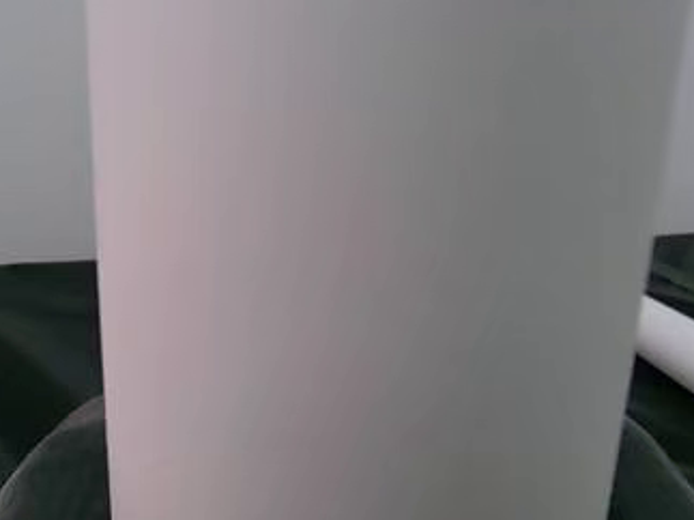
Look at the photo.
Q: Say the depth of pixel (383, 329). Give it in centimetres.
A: around 5.4 cm
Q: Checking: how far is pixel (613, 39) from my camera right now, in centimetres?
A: around 6.1 cm
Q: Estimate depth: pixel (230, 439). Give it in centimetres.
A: around 5.3 cm
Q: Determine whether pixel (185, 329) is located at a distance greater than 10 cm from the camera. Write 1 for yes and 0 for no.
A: 0
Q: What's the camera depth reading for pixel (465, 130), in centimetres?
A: around 5.7 cm
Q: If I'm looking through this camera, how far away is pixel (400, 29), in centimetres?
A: around 5.5 cm
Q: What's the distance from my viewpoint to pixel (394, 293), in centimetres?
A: around 5.4 cm
